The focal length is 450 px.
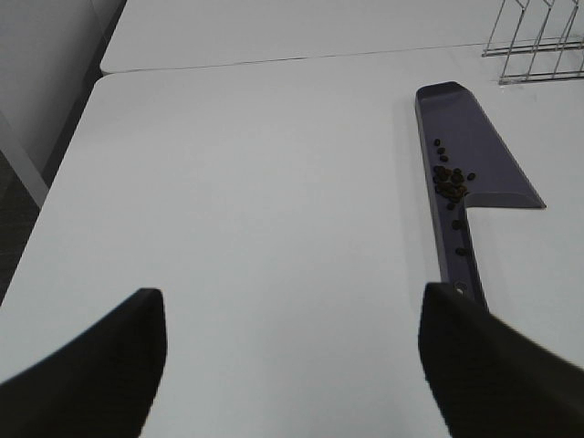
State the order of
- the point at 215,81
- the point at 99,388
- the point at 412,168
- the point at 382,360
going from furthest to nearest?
1. the point at 215,81
2. the point at 412,168
3. the point at 382,360
4. the point at 99,388

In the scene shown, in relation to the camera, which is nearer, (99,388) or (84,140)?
(99,388)

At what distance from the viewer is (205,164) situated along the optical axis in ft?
1.70

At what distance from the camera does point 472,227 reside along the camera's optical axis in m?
0.45

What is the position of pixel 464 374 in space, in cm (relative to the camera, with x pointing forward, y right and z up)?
(9.6, 3.7, -3.7)

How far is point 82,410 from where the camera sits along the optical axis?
2.95 inches

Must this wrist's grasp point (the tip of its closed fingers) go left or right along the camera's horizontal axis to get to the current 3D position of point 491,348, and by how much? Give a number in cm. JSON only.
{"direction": "right", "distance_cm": 3.8}

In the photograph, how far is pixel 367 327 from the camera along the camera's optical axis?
0.38m

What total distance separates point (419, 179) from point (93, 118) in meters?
0.41

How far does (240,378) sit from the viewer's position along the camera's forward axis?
1.176 ft

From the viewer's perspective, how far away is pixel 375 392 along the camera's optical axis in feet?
1.14

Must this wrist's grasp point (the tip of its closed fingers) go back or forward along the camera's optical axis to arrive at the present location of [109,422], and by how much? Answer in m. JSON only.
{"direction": "back", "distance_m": 0.034}

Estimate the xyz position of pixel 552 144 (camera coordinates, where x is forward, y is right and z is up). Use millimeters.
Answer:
(518, 299, 62)

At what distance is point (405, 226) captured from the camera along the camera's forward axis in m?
0.45

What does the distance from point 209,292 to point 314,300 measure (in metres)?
0.10

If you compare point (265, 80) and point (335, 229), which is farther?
point (265, 80)

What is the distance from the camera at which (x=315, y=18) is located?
0.73 metres

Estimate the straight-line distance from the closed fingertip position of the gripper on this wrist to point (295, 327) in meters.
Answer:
0.27

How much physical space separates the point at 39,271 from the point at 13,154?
0.19 meters

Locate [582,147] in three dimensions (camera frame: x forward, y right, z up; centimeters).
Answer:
(51.3, 33.0, 5.8)

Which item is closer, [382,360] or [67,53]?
[382,360]

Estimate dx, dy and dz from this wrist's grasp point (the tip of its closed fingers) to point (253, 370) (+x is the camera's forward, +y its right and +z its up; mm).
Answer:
(241, -30, -106)

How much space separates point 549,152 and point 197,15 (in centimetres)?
56.3

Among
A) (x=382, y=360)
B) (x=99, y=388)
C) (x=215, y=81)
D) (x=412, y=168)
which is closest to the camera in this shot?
(x=99, y=388)

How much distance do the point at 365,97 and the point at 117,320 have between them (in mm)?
534

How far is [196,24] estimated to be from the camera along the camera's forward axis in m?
0.73

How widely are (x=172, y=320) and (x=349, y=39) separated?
1.603 feet
